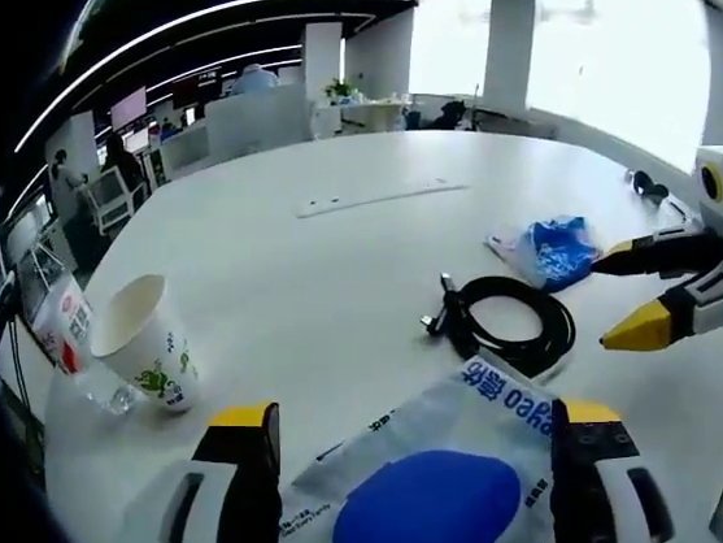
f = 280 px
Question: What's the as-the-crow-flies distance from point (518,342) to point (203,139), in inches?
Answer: 92.1 inches

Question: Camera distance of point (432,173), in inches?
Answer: 19.8 inches

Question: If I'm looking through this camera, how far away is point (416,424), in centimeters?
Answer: 13.7 centimeters

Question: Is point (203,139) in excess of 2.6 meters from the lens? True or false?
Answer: false

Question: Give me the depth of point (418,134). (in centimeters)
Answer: 88.5 centimeters

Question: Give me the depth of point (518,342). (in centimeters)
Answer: 17.1 centimeters

